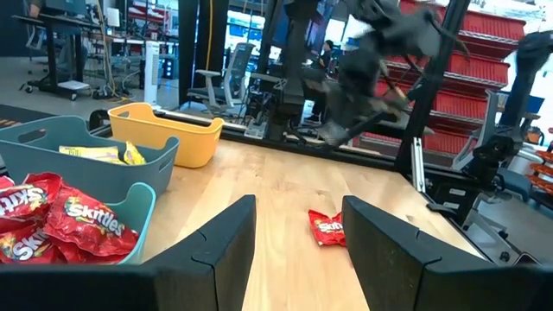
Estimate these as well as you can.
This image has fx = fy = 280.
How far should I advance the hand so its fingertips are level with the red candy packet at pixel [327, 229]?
0.258 m
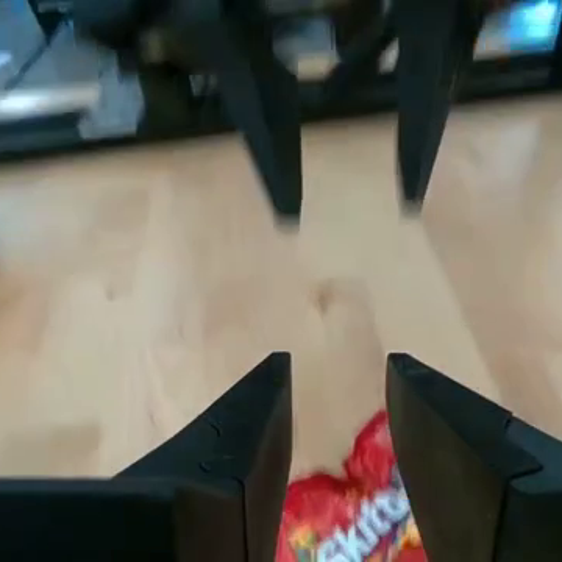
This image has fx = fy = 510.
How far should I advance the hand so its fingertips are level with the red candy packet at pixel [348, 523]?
0.048 m
